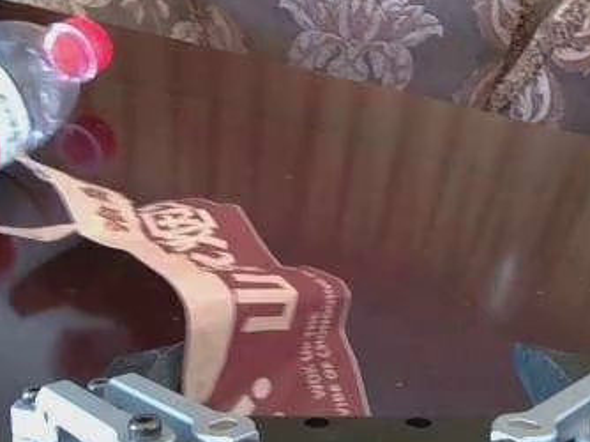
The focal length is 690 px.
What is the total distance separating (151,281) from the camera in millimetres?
282

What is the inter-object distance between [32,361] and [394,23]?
47.01 inches

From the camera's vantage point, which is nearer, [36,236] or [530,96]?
[36,236]

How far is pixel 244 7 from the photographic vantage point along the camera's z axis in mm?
1364

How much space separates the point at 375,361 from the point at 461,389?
0.03 meters

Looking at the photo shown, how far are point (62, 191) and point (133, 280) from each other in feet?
0.20

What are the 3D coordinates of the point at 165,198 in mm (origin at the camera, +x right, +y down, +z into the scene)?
(-61, -11, 327)

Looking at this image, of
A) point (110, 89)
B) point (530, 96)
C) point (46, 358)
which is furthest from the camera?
point (530, 96)

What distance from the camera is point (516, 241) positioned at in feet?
1.07

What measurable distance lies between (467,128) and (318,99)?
0.09m

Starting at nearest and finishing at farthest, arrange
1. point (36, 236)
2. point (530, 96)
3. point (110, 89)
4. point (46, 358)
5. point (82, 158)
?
point (46, 358), point (36, 236), point (82, 158), point (110, 89), point (530, 96)

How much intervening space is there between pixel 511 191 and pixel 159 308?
19.5 cm

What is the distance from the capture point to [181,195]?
33.2 centimetres

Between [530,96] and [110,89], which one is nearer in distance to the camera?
[110,89]

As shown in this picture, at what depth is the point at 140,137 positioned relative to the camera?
373mm

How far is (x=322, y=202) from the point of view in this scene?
1.111 feet

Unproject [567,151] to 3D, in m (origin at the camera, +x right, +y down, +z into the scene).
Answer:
(0.162, -0.041, 0.402)

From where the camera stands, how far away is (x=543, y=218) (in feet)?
1.12

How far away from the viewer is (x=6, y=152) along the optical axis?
0.31 meters

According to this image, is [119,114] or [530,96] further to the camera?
[530,96]

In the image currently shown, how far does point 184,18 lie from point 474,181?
1155mm

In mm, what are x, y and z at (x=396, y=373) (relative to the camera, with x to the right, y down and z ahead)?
(37, 55, 252)

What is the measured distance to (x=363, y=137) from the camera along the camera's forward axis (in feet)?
1.29
